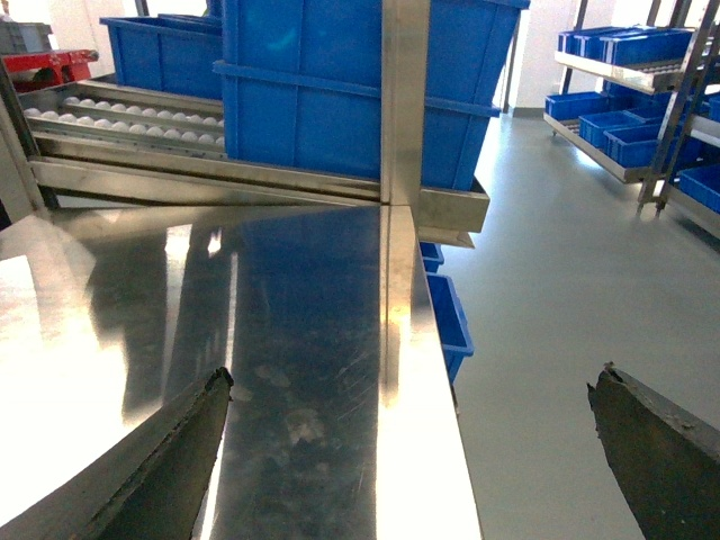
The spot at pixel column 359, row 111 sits 75.5 cm from the camera.
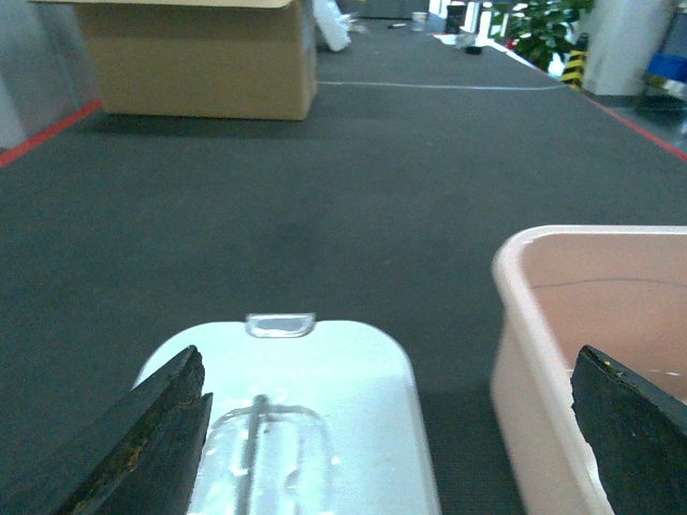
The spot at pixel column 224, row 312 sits 46.2 cm from the camera.
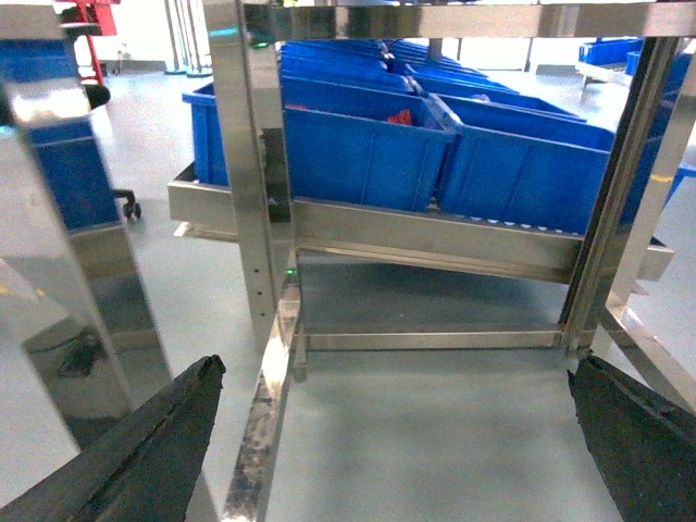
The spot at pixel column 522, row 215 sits 87.4 cm from the camera.
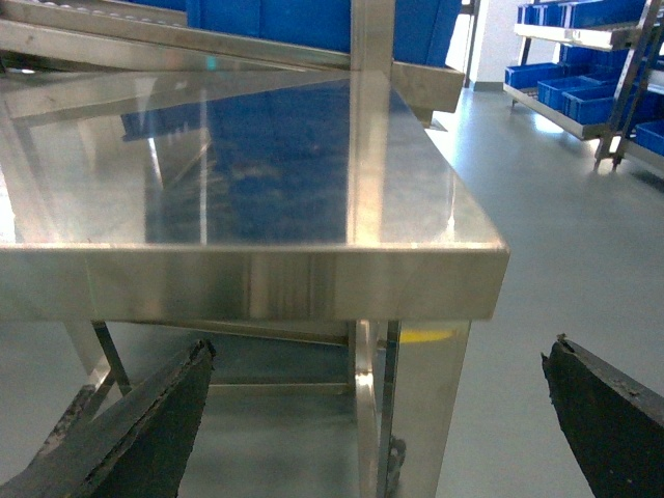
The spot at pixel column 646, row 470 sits 7.1 cm from the camera.
